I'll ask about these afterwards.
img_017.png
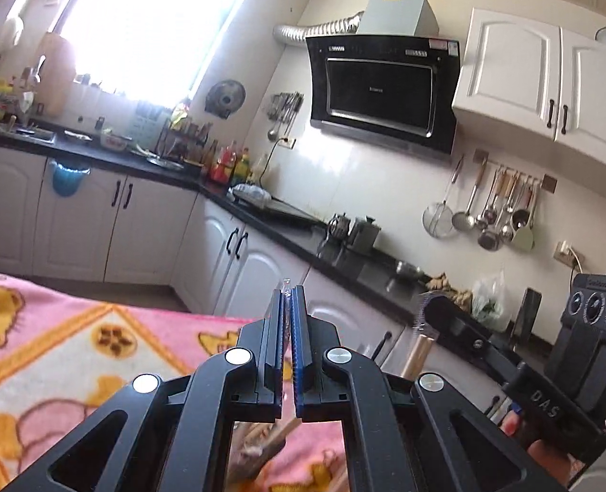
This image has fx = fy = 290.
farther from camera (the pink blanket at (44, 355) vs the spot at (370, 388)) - the pink blanket at (44, 355)
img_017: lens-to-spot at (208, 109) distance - 1822 millimeters
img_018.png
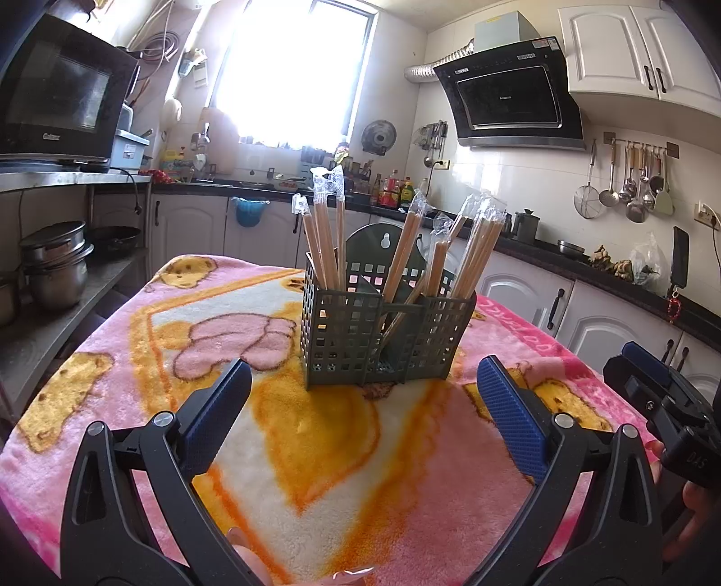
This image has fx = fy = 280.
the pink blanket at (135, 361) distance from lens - 218 millimeters
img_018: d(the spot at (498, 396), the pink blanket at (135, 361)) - 321 millimeters
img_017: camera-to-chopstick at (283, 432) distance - 276 millimeters
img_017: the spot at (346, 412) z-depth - 69 millimeters
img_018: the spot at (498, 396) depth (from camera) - 90 millimeters
